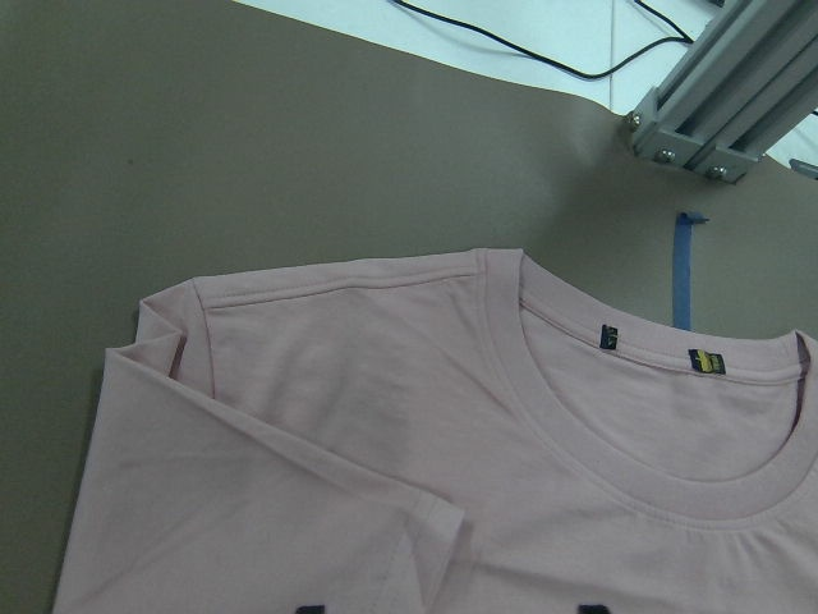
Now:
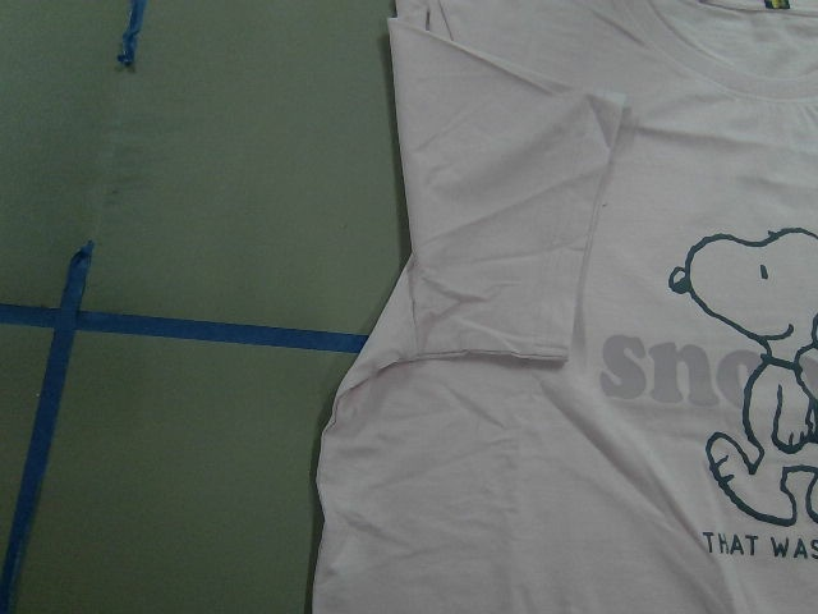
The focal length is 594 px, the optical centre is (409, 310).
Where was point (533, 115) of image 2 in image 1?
[310, 536]
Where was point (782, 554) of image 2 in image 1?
out of view
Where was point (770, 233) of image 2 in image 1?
out of view
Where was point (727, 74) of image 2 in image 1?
[630, 473]
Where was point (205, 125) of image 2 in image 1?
out of view
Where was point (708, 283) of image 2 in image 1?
out of view
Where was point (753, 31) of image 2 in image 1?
[673, 400]
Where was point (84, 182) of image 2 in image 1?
out of view
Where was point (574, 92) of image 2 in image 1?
[387, 495]
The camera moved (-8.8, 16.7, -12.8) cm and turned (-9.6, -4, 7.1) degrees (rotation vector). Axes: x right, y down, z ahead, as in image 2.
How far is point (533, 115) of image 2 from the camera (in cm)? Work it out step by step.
In image 1: (310, 536)
Lens distortion: small
Corrected for the turn = (310, 536) rotated by (9.6, 4, -7.1) degrees = (377, 434)
Disparity in y = 434 - 115 = 319 px
Pixels from centre = 434 - 310 = 124 px
Depth = (focal length * move down - pixels from centre * move ahead) / disparity = (594 * 16.7 - 124 * (-12.8)) / 319 = (9919.8 - (-1587.2)) / 319 = 11507 / 319 = 36.1 cm
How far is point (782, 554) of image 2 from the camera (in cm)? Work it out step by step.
In image 1: out of view, so can't triangulate
Depth ≈ 31.4 cm
